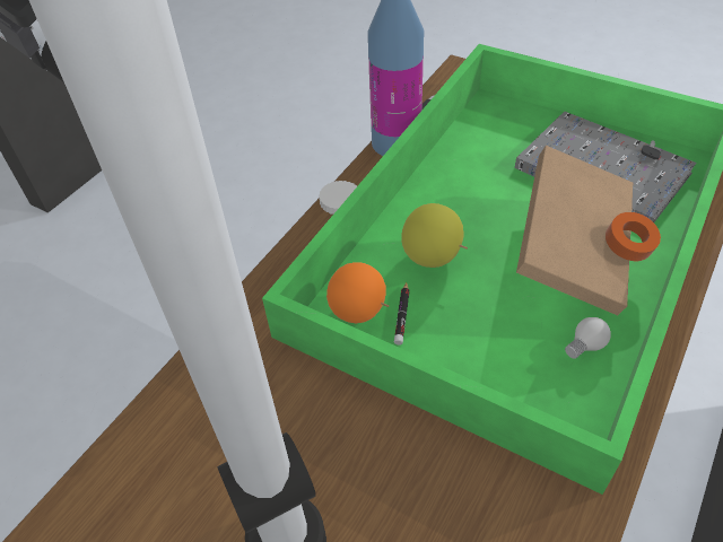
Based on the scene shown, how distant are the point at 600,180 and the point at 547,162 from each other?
0.08 meters

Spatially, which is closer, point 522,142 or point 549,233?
point 549,233

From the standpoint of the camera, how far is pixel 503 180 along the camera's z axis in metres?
0.97

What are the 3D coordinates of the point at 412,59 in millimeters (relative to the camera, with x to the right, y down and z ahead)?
(69, -284, 898)

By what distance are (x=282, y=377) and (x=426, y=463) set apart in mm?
190

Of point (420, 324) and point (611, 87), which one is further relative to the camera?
point (611, 87)

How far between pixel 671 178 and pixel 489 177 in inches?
9.75

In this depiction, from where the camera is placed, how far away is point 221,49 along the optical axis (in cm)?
250.0

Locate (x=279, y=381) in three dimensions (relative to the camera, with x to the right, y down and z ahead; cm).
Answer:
(-9.3, 12.6, 76.3)

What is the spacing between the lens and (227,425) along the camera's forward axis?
417mm

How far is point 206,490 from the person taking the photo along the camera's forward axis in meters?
0.68

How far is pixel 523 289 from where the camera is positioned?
0.83 meters

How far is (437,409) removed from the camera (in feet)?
2.34

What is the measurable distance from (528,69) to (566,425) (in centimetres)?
62.9

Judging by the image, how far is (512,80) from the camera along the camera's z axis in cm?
108.0

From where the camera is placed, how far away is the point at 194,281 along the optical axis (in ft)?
1.02

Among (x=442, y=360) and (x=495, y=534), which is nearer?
(x=495, y=534)
